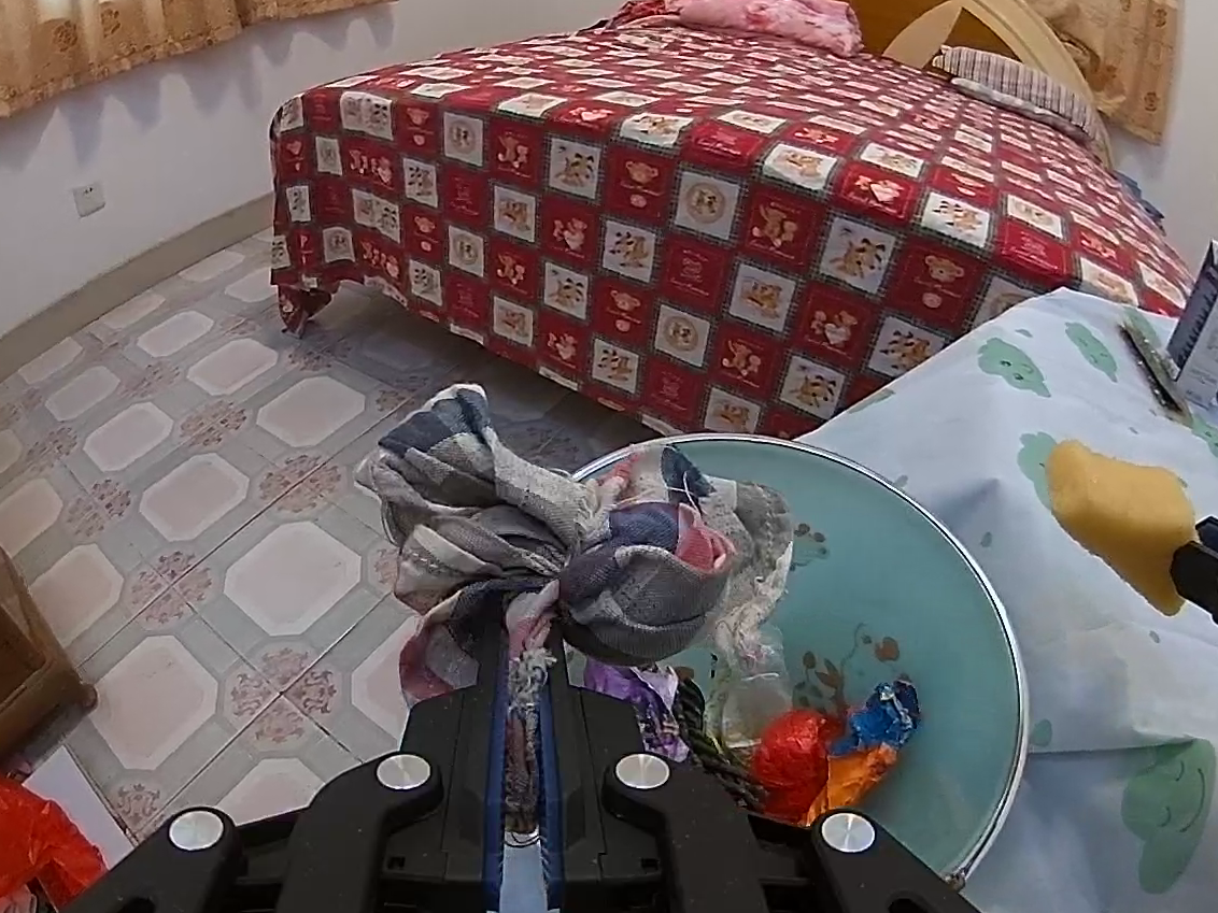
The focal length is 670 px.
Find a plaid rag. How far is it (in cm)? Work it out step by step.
Pixel: (622, 556)
Opposite edges: (405, 420), (645, 665)
Size in pixels = sqrt((645 - 405)^2 + (665 - 420)^2) = 343 px
True size ≈ 6.3 cm
Distance from the camera = focal length * true size / size in pixels = 670 * 6.3 / 343 = 12.3 cm
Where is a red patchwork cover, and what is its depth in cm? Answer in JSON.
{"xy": [693, 227], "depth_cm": 77.6}
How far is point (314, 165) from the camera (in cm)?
115.5
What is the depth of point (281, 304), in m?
1.47
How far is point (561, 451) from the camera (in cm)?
119.7
